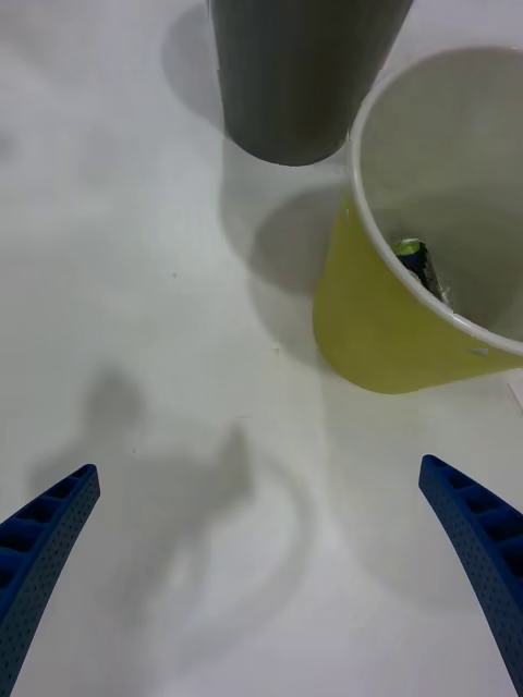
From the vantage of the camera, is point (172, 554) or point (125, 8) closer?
point (172, 554)

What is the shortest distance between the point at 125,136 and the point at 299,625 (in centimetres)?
52.8

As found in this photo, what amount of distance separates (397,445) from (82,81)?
541mm

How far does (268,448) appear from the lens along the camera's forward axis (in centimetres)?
40.1

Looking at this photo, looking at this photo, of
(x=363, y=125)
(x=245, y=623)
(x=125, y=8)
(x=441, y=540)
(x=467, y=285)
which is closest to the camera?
(x=363, y=125)

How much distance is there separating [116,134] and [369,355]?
1.259 feet

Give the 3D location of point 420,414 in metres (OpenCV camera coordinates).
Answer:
(0.162, 0.062, 0.424)

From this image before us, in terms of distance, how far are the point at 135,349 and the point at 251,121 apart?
0.879ft

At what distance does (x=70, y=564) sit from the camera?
1.147 feet

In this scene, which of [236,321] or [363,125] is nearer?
[363,125]

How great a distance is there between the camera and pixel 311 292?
45.1 centimetres

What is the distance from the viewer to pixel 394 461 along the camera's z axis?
408mm

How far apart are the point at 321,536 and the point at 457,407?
0.186m

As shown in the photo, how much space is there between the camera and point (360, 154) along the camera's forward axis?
23.8 centimetres

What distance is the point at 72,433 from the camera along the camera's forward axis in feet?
1.252

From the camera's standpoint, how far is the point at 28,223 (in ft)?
1.431

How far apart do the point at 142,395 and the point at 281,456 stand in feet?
0.466

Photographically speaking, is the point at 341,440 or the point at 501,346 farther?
the point at 341,440

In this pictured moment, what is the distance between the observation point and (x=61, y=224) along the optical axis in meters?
0.441

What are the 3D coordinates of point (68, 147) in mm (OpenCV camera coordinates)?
(-210, -227, 470)

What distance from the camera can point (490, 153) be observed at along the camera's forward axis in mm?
332

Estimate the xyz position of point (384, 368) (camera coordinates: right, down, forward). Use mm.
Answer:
(102, 14, 343)

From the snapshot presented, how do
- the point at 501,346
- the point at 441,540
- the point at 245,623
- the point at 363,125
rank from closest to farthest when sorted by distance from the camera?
the point at 501,346 → the point at 363,125 → the point at 245,623 → the point at 441,540
